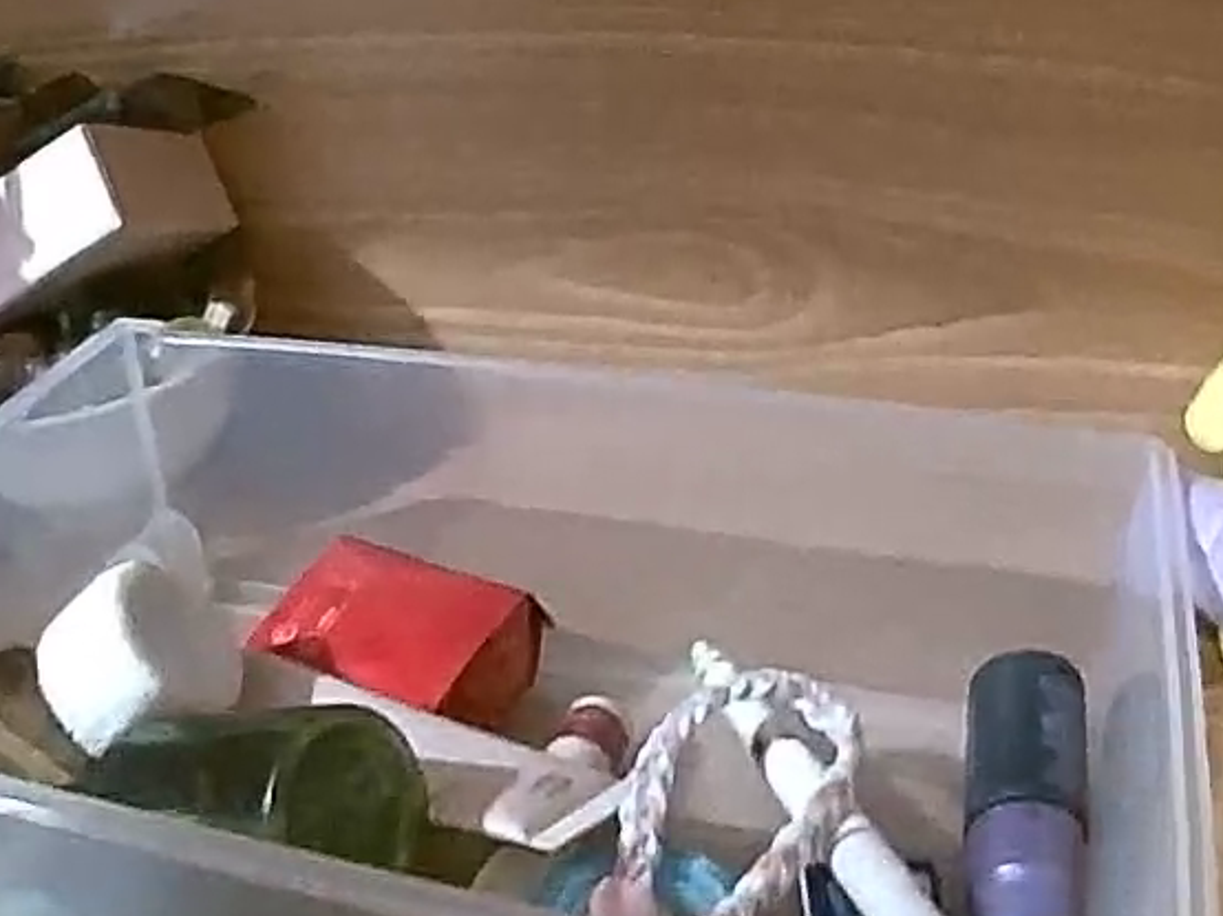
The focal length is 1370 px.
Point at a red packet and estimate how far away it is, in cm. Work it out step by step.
Position in the image: (420, 632)
Opposite edges: (289, 591), (535, 670)
Span in the image = √((535 - 289)² + (670 - 591)²) = 258 px
Actual span ≈ 6.1 cm
Depth = focal length × actual span / span in the image = 1370 × 6.1 / 258 = 32.4 cm
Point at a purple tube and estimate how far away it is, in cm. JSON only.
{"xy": [1023, 700], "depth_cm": 27.4}
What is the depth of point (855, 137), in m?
0.359
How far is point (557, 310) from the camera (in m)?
0.409
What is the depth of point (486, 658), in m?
0.298
